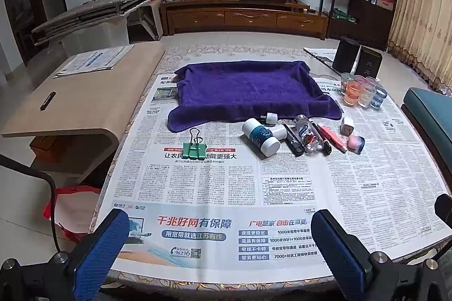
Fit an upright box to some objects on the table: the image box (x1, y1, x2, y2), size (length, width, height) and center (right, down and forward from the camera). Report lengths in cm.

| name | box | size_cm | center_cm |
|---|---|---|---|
| clear plastic bottle | [294, 115, 323, 153] | [7.5, 3.7, 3.2] | [15.4, -3.0, 39.9] |

